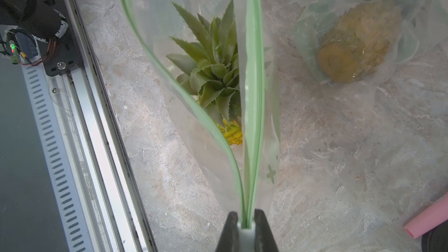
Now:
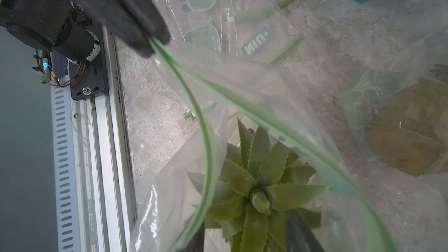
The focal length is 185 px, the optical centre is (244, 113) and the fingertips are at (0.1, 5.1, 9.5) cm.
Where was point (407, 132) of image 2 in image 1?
[340, 42]
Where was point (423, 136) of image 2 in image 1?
[350, 43]
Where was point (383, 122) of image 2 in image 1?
[325, 44]
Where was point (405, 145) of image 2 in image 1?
[340, 55]
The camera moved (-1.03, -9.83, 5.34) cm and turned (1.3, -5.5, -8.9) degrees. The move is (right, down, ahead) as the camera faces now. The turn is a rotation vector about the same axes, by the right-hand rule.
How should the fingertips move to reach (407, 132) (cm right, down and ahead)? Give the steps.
In image 1: (340, 42)
Lens distortion: small, but non-square pixels can throw off triangulation
Depth by eye ~ 24.8 cm
Right of the camera ~ 21.9 cm
Down from the camera ~ 2.3 cm
From the fingertips = (right, down, depth) - fingertips = (21.9, 2.3, 24.8) - (0.1, 5.1, 9.5) = (21.8, -2.8, 15.3) cm
Is that point where the fingertips would close? no
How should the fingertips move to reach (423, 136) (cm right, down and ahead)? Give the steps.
In image 1: (350, 43)
Lens distortion: small, but non-square pixels can throw off triangulation
Depth by eye ~ 23.7 cm
Right of the camera = (x - centre x) * depth / focal length = (423 - 244) * 23.7 / 185 = 22.9 cm
Down from the camera = (y - centre y) * depth / focal length = (136 - 113) * 23.7 / 185 = 2.9 cm
From the fingertips = (right, down, depth) - fingertips = (22.9, 2.9, 23.7) - (0.1, 5.1, 9.5) = (22.8, -2.2, 14.2) cm
Is that point where the fingertips would close? no
